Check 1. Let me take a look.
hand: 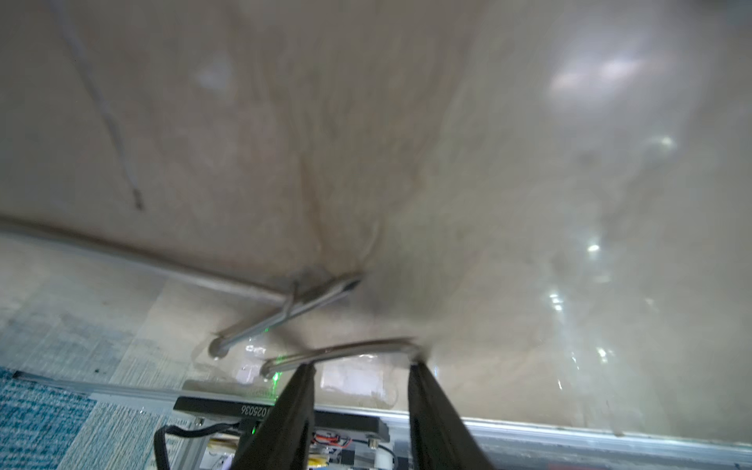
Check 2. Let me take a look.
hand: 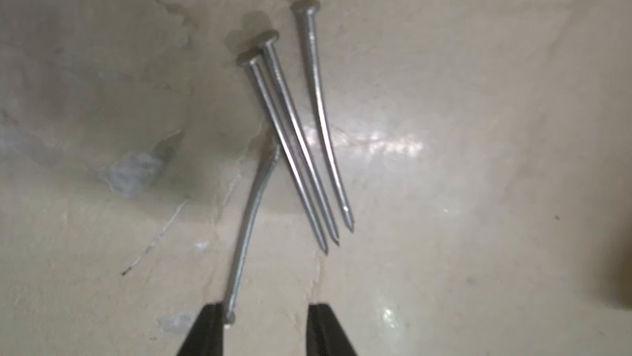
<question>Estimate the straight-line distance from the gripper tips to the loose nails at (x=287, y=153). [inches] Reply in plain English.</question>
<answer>The gap between the jaw tips and the loose nails at (x=287, y=153) is about 1.7 in.</answer>
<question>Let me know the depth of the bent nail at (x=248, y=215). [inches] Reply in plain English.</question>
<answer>The depth at the bent nail at (x=248, y=215) is 4.5 in.</answer>
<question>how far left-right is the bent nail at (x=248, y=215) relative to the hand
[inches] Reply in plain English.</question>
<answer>Taken left-right from the claw, the bent nail at (x=248, y=215) is located 0.3 in to the left.</answer>
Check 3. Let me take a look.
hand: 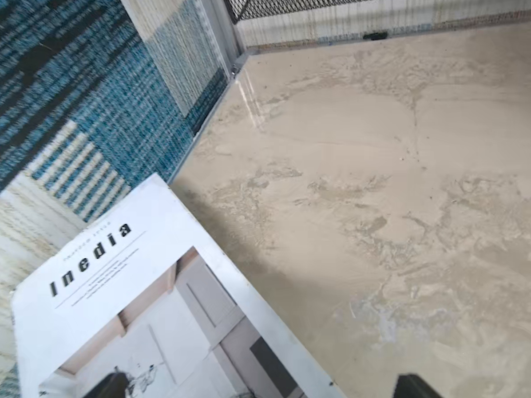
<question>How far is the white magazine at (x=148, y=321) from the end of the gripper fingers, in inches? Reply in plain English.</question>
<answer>Distance from the fingertips to the white magazine at (x=148, y=321): 6.0 in.</answer>
